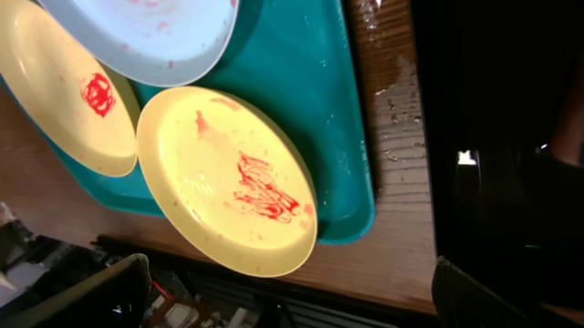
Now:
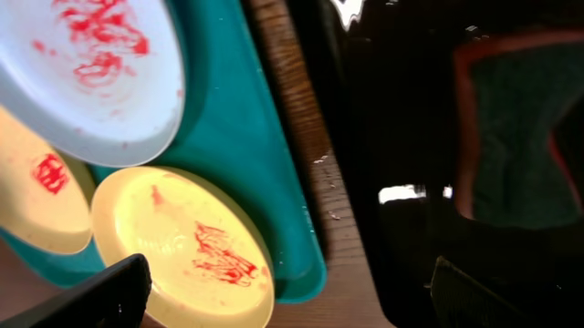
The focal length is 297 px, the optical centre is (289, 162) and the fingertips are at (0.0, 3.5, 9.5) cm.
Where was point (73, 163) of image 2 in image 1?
[118, 81]
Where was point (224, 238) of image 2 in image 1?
[267, 171]
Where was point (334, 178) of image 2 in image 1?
[399, 111]
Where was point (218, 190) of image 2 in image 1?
[268, 120]
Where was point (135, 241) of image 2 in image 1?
[178, 169]
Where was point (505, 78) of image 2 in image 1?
out of view
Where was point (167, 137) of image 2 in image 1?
[215, 54]
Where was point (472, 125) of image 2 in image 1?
out of view
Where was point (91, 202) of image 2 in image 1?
[136, 126]
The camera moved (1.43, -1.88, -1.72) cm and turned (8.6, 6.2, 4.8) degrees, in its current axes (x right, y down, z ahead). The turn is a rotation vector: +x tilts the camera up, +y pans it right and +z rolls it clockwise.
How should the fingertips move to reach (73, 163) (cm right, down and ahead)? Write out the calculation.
Match in image 1: (118, 81)
Lens distortion: small
Without the rotation = (118, 81) rotated by (-8.6, -6.2, -4.8) degrees = (73, 140)
Parallax in y = 140 - 163 = -23 px
Pixels from centre = 140 - 162 = -22 px
Depth = (focal length * move down - pixels from centre * move ahead) / parallax = (297 * (-1.88) - (-22) * (-1.72)) / (-23) = (-558.36 - 37.84) / (-23) = -596.2 / (-23) = 25.9 cm
Right of the camera: about -19.1 cm
Down from the camera: about 0.1 cm
Offset = (right, down, depth) - fingertips = (-19.1, 0.1, 25.9) - (0.0, 3.5, 9.5) = (-19.1, -3.4, 16.4) cm
Between the fingers? no
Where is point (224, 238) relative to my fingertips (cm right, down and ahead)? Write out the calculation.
Match in image 1: (267, 171)
Lens distortion: small
Without the rotation = (267, 171) rotated by (-8.6, -6.2, -4.8) degrees = (236, 220)
Parallax in y = 220 - 238 = -18 px
Pixels from centre = 220 - 162 = 58 px
Depth = (focal length * move down - pixels from centre * move ahead) / parallax = (297 * (-1.88) - 58 * (-1.72)) / (-18) = (-558.36 - (-99.76)) / (-18) = -458.6 / (-18) = 25.5 cm
Right of the camera = (x - centre x) * depth / focal length = (224 - 289) * 25.5 / 297 = -5.6 cm
Down from the camera = (y - centre y) * depth / focal length = (238 - 162) * 25.5 / 297 = 6.5 cm
Offset = (right, down, depth) - fingertips = (-5.6, 6.5, 25.5) - (0.0, 3.5, 9.5) = (-5.6, 3.0, 16.0) cm
Between the fingers? no
